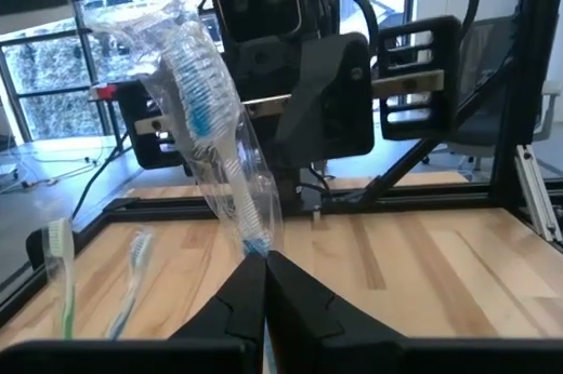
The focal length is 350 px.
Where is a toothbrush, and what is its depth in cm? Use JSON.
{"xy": [208, 96], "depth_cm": 8.8}
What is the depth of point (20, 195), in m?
3.715
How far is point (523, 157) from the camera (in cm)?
53.0
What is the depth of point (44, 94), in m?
4.785
